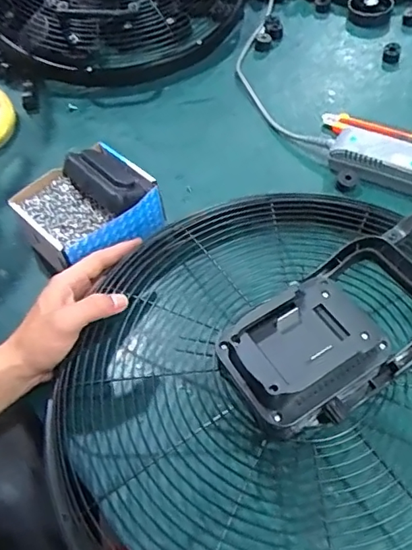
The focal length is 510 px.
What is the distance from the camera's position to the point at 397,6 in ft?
2.624

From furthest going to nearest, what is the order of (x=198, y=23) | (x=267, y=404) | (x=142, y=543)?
1. (x=198, y=23)
2. (x=142, y=543)
3. (x=267, y=404)

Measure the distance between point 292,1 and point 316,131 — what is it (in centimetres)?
30.8

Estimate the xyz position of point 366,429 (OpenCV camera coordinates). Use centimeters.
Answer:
(14.2, 13.6, 44.9)

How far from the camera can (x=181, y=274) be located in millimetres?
565

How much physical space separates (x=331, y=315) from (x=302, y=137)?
34.9 centimetres

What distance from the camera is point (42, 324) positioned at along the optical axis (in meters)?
0.435

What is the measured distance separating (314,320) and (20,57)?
0.634m

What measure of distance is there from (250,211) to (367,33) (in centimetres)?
43.3

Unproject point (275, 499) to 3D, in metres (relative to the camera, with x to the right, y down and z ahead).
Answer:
(0.059, 0.190, 0.430)

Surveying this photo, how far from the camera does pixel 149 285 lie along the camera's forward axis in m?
0.566

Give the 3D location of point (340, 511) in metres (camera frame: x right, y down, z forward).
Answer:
(0.110, 0.193, 0.415)

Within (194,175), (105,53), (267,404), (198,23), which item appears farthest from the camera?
(198,23)

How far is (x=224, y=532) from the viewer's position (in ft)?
1.384

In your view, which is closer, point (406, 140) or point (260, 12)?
point (406, 140)

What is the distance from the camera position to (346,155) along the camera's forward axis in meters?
0.610

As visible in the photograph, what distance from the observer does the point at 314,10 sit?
830mm

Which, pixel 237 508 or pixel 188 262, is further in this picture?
pixel 188 262

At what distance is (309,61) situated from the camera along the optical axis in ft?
2.500

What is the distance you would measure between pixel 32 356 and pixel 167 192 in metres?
0.275

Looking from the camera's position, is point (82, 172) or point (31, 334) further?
point (82, 172)

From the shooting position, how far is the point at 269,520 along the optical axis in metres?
0.422

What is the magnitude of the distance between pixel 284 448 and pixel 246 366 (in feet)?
0.410
